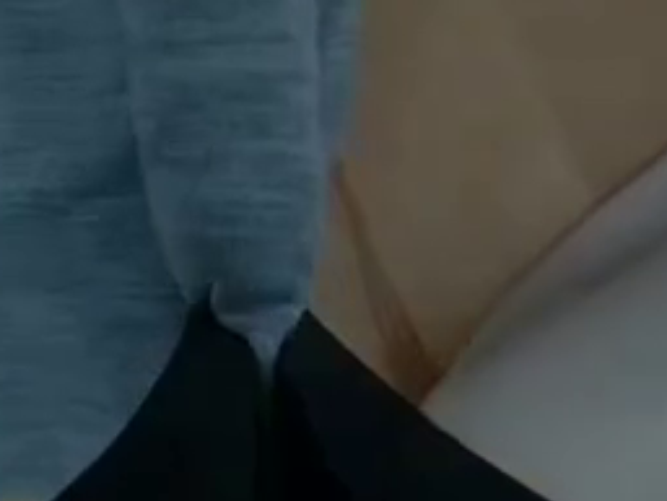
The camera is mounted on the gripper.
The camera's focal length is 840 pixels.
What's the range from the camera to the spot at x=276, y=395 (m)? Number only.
0.084
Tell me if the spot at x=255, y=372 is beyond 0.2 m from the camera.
No
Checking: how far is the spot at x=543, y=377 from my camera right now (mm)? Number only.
155
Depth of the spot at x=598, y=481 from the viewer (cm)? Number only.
15.1
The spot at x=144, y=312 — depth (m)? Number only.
0.167
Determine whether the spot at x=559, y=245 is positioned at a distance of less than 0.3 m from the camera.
Yes
